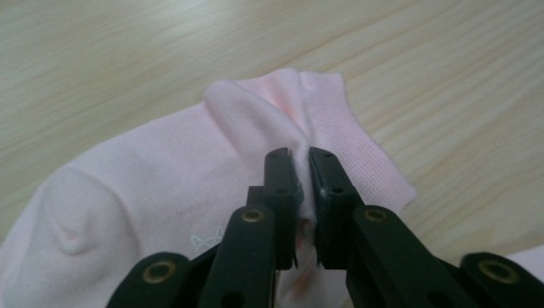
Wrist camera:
Given point (127, 189) and point (102, 26), return the one farther from the camera. Answer: point (102, 26)
Can you tell how far the pink sock near (159, 179) is from the camera, in millimetres? Answer: 93 mm
For the log: distance between point (249, 130) and point (492, 190), in millimetres? Answer: 105 mm
Which object has the greater depth, point (459, 209) or point (341, 268)? Answer: point (459, 209)
